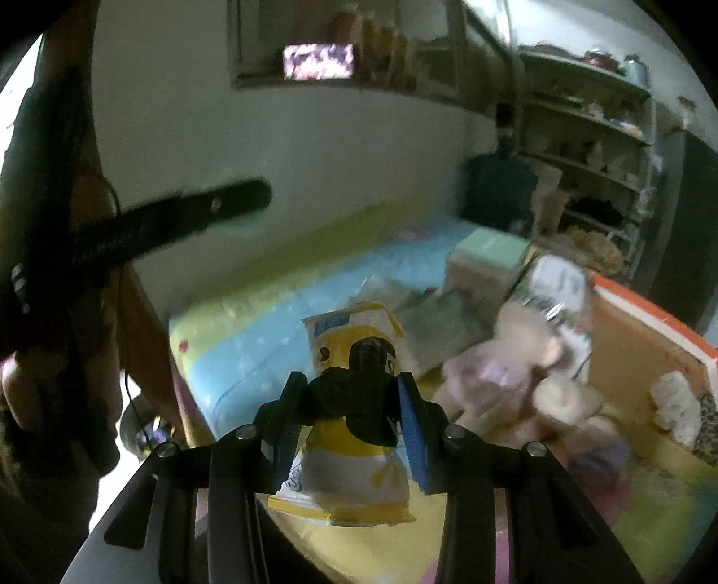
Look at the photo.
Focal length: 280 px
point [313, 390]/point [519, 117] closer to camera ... point [313, 390]
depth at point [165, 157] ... 0.237 meters
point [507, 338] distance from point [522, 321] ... 0.017 meters
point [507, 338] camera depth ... 0.173 meters
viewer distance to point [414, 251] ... 0.389 meters
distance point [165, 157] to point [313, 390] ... 0.323 meters
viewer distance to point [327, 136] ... 0.407 meters
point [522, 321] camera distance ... 0.170 meters
